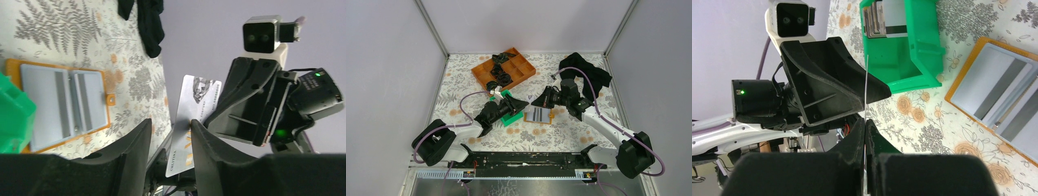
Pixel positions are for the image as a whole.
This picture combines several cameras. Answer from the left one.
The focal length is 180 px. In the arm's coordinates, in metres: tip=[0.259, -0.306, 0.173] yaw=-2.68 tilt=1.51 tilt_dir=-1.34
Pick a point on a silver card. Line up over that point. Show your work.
Silver card: at (196, 100)
Going straight down, the gripper lands at: (33, 133)
Offset right in the image: about -0.005 m (measured parallel to the ground, though from here the point appears right of the landing spot)
Offset up in the image: about 0.015 m
Image right, in the arm's axes = (cos(yaw), sin(yaw)) = (cos(-2.68), sin(-2.68)) = (-0.895, -0.445)
Image up, in the arm's axes = (-sin(yaw), cos(yaw)) = (0.445, -0.895)
Move = offset right * image right + offset up * image up = -0.005 * (-0.895, -0.445) + 0.015 * (0.445, -0.895) = (0.011, -0.011) m
Target = tip + move = (0.259, -0.306) + (0.011, -0.011) = (0.270, -0.317) m
Length of the move = sqrt(0.011^2 + (-0.011)^2) = 0.016 m
Lined up before the move (within 0.02 m)? 0.016 < 0.02, so yes
